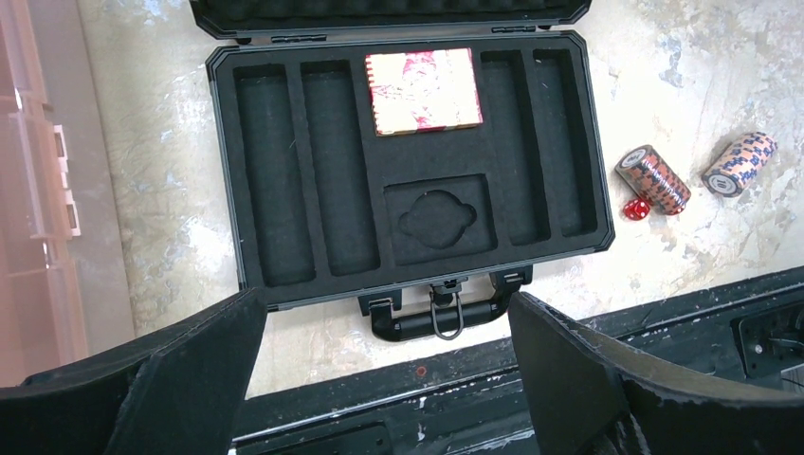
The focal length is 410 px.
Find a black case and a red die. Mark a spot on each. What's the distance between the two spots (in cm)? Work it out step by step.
Black case: at (325, 180), depth ≈ 34.7 cm
Red die: at (637, 209), depth ≈ 43.4 cm
Gap in the image plane ≈ 31.5 cm
Depth gap = 43.4 - 34.7 = 8.7 cm
Distance = √(gap in the image plane² + depth gap²) = √(31.5² + 8.7²) = 32.7 cm
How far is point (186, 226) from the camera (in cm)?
35.3
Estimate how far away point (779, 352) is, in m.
0.475
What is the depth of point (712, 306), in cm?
46.9
